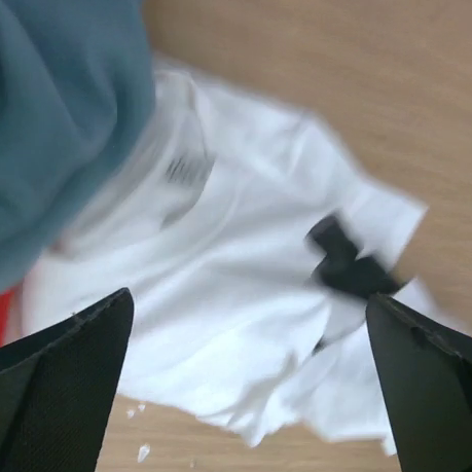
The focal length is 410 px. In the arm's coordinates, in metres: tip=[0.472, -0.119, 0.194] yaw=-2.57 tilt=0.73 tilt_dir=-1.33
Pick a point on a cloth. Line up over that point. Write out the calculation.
Cloth: pixel (259, 303)
Going straight down, the gripper lands at: (191, 226)
Error right in the image ~ 0.056 m
Error up in the image ~ -0.069 m
Image right, in the arm's axes = (cos(yaw), sin(yaw)) = (cos(-2.57), sin(-2.57)) = (-0.841, -0.541)
Image up, in the arm's axes = (-sin(yaw), cos(yaw)) = (0.541, -0.841)
Move = error right * image right + error up * image up = 0.056 * (-0.841, -0.541) + (-0.069) * (0.541, -0.841) = (-0.084, 0.028) m
New position = tip + move = (0.472, -0.119) + (-0.084, 0.028) = (0.388, -0.091) m
Length of the move = sqrt((-0.084)**2 + 0.028**2) = 0.089 m
Lined up already (within 0.02 m)? 0.089 >= 0.02, so no
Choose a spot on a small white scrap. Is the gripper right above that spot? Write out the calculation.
Small white scrap: pixel (145, 449)
Going straight down, the gripper lands at: (191, 226)
Error right in the image ~ -0.047 m
Error up in the image ~ -0.197 m
Image right, in the arm's axes = (cos(yaw), sin(yaw)) = (cos(-2.57), sin(-2.57)) = (-0.841, -0.541)
Image up, in the arm's axes = (-sin(yaw), cos(yaw)) = (0.541, -0.841)
Move = error right * image right + error up * image up = -0.047 * (-0.841, -0.541) + (-0.197) * (0.541, -0.841) = (-0.067, 0.191) m
New position = tip + move = (0.472, -0.119) + (-0.067, 0.191) = (0.405, 0.072) m
Length of the move = sqrt((-0.067)**2 + 0.191**2) = 0.202 m
Lined up (within 0.02 m)? 0.202 >= 0.02, so no
